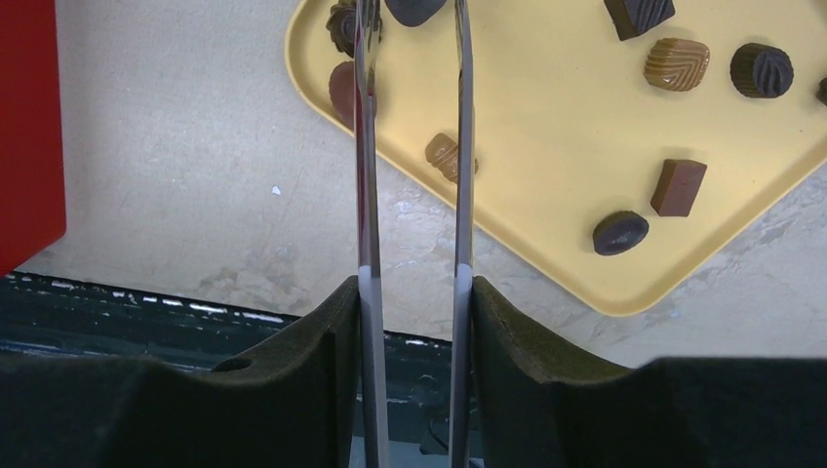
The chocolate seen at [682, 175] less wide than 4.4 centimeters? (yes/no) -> Yes.
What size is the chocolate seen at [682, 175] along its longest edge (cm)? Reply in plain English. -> A ruler laid along the chocolate seen at [682, 175] would read about 3.6 centimeters.
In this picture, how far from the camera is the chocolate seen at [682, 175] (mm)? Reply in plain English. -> The chocolate seen at [682, 175] is at a depth of 263 millimeters.
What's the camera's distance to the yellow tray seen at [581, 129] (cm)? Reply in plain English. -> The yellow tray seen at [581, 129] is at a depth of 26.1 centimeters.
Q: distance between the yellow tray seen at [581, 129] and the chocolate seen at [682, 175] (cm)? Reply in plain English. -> distance from the yellow tray seen at [581, 129] to the chocolate seen at [682, 175] is roughly 7.0 centimeters
